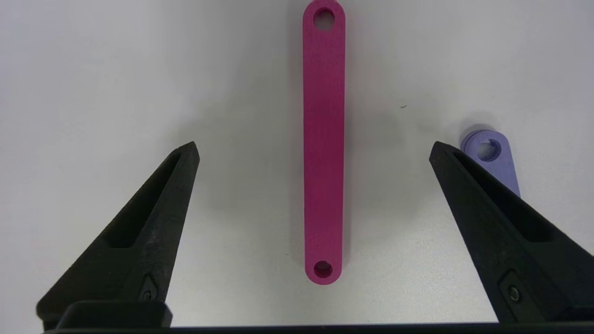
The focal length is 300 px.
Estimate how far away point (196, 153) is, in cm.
12.4
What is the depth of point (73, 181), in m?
0.156
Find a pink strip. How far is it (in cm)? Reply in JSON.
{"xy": [322, 41], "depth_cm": 12.4}
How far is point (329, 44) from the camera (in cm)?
12.4
